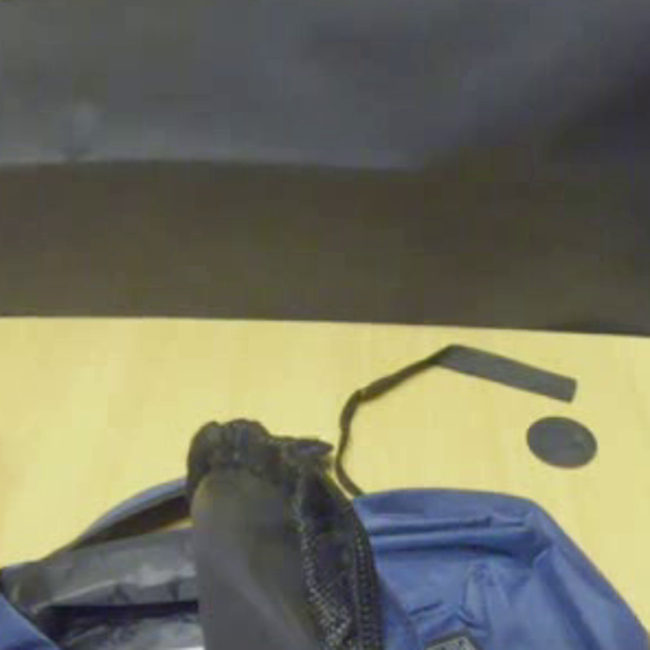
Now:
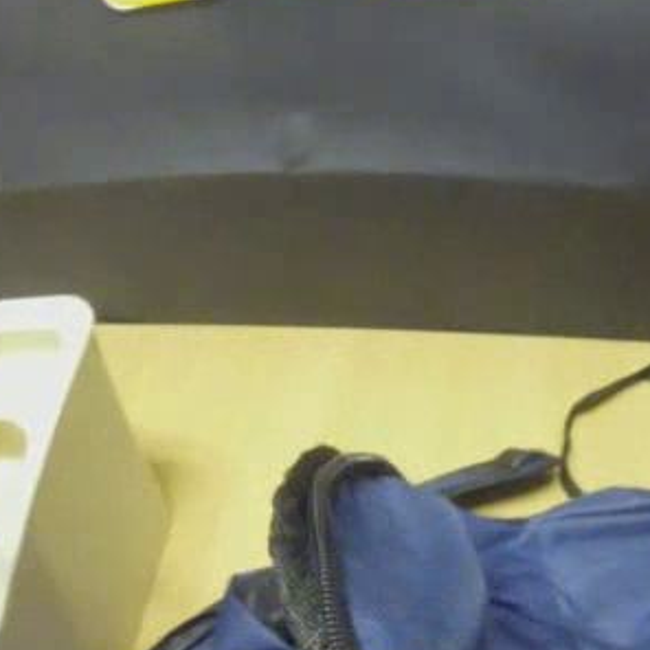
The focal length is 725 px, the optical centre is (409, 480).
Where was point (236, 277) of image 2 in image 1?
[28, 269]
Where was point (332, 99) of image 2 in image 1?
[116, 88]
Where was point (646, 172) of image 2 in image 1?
[425, 153]
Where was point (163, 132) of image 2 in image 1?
out of view
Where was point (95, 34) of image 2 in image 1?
out of view
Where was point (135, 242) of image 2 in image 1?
out of view
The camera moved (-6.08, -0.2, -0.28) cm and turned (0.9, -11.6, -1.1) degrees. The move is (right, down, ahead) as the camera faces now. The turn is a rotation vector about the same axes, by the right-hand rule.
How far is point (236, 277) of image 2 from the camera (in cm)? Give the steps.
Same point in image 1: (28, 269)
Lens distortion: too large to triangulate
Estimated depth ≈ 62.8 cm
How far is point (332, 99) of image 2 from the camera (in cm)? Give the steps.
Same point in image 1: (116, 88)
Lens distortion: too large to triangulate
Estimated depth ≈ 46.7 cm
